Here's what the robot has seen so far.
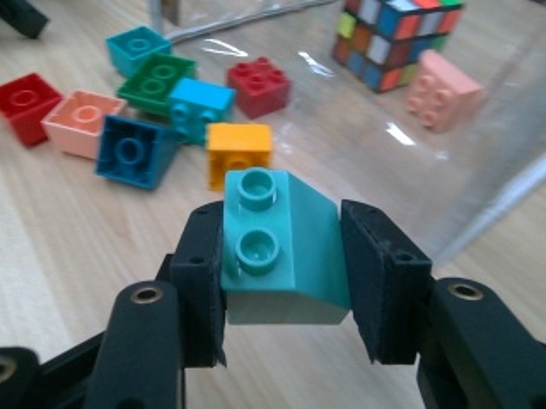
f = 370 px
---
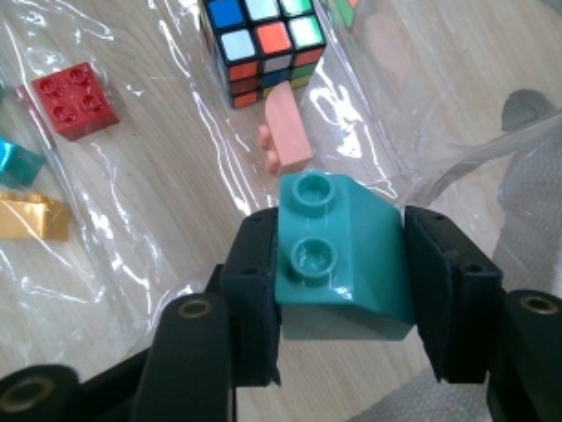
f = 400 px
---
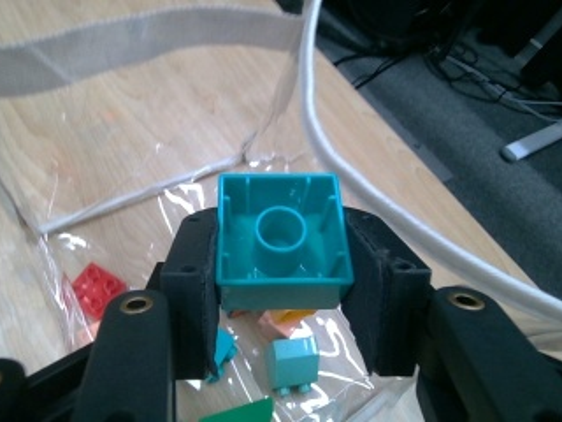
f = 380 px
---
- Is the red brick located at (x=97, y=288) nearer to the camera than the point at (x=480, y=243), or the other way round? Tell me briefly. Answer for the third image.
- The red brick located at (x=97, y=288), I think.
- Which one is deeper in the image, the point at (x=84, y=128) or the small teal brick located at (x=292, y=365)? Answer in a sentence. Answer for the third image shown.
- The point at (x=84, y=128) lies farther out.
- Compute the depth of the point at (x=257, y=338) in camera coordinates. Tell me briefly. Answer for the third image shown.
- Maybe 29.4 cm.
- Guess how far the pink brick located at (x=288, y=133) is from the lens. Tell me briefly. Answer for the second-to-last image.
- 22.8 cm or so.
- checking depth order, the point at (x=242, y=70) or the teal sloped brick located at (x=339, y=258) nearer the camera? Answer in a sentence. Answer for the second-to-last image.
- The closer one is the teal sloped brick located at (x=339, y=258).
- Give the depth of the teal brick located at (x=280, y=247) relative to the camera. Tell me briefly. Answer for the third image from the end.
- Estimated at 8.5 cm.
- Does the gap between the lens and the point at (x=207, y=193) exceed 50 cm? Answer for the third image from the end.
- nope
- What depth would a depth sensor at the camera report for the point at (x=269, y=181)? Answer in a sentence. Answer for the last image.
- It's about 10.0 cm away.
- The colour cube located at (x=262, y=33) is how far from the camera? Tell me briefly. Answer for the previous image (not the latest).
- Estimated at 20.5 cm.
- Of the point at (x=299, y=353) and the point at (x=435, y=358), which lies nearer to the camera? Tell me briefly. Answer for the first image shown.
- Going with the point at (x=435, y=358).
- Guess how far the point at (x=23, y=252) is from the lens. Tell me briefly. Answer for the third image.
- Approximately 27.7 cm.
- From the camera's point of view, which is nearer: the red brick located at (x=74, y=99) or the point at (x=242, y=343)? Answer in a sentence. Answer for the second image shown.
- The point at (x=242, y=343) is closer.
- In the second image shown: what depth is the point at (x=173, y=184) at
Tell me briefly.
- Around 25.0 cm.
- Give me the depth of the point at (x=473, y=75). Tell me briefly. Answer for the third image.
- About 176.5 cm.
